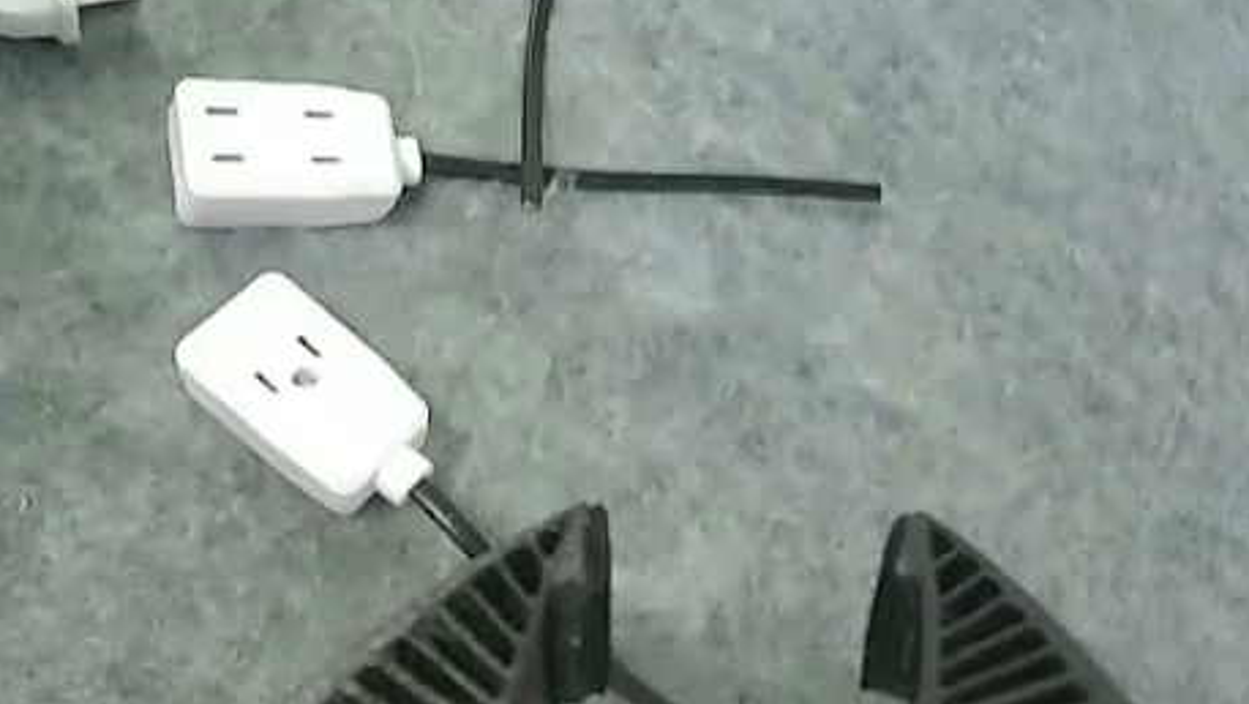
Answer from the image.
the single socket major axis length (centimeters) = 5.6
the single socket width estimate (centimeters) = 3.2
